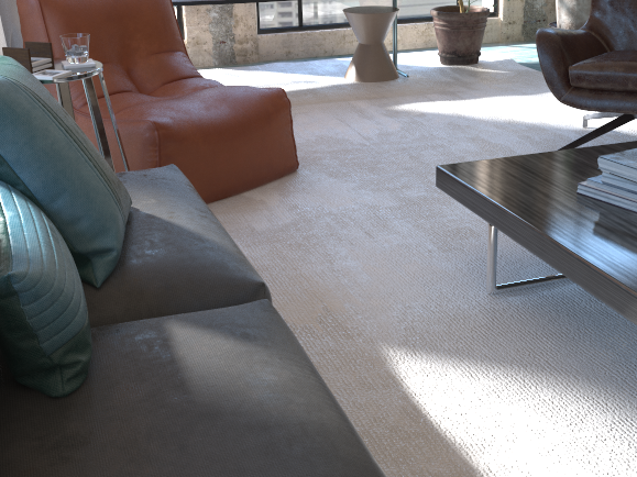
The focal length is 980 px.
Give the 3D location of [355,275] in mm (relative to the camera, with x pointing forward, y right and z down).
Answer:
(2982, 115, 113)

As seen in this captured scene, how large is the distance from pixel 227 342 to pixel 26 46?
1703 millimetres

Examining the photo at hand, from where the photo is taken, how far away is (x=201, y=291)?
6.79ft

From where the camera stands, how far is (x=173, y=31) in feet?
13.6

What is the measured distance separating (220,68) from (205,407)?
482 cm

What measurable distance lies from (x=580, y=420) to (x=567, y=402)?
0.26 feet

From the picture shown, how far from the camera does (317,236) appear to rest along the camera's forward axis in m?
3.32

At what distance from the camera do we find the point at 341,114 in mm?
4920

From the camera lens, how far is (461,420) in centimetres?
219

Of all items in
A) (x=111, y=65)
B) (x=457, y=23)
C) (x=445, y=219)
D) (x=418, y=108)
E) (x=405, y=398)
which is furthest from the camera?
(x=457, y=23)

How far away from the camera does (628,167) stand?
254 centimetres

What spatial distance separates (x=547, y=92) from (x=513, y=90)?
0.19 m

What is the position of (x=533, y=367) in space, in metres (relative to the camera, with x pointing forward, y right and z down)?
(2.40, 0.53, 0.32)

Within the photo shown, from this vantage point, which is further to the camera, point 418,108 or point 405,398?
point 418,108

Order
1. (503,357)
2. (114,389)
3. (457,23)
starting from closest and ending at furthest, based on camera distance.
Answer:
(114,389), (503,357), (457,23)

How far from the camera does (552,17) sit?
6.91m

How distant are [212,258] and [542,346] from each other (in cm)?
91

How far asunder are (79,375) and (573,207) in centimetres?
147

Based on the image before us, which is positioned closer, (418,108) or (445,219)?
(445,219)

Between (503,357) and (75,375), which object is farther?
(503,357)

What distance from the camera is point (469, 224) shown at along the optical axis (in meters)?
3.36

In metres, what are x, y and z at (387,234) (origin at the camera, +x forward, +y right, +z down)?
(3.31, 0.24, -0.01)

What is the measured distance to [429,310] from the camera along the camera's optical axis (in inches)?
107
